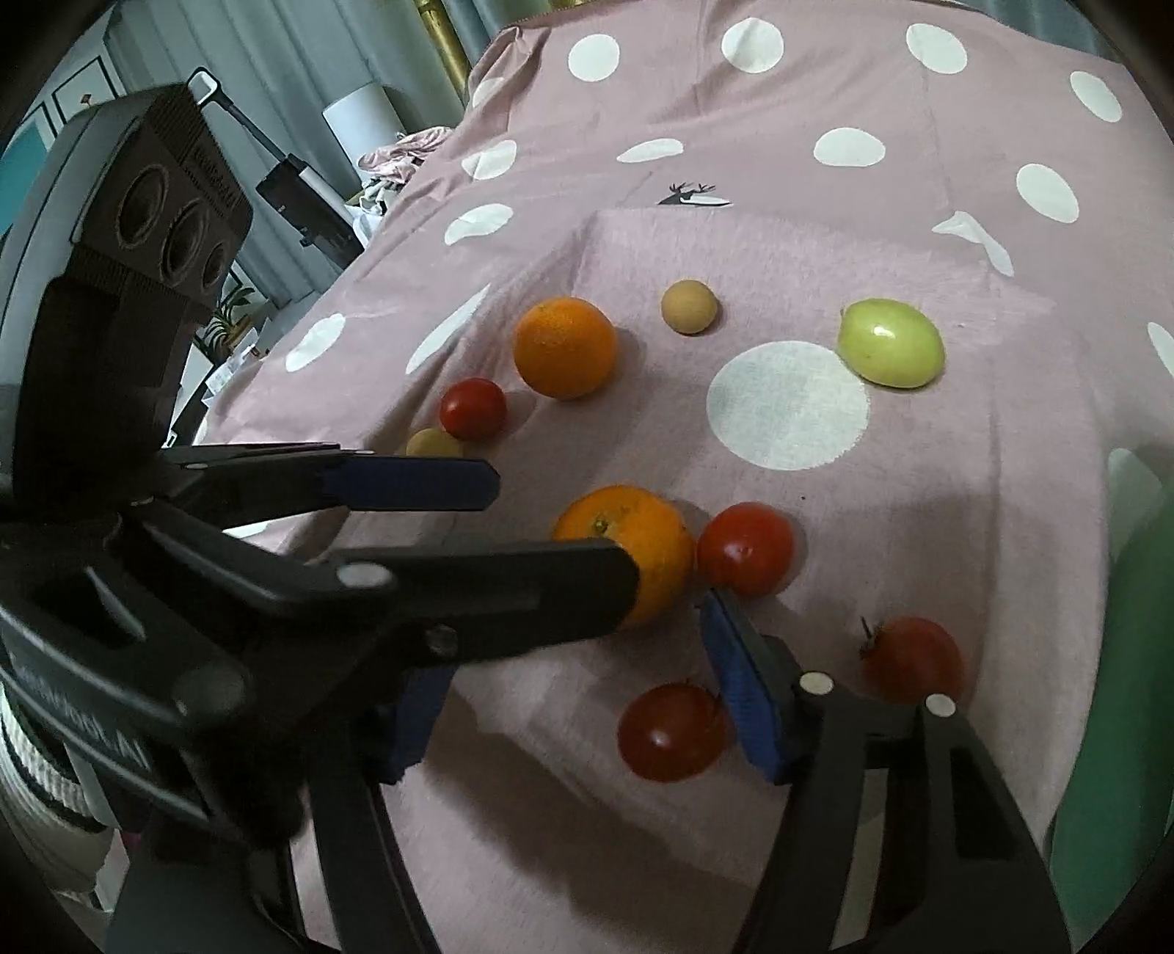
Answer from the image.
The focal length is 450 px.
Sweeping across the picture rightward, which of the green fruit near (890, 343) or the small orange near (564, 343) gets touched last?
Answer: the green fruit
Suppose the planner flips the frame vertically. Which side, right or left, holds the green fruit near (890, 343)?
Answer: right
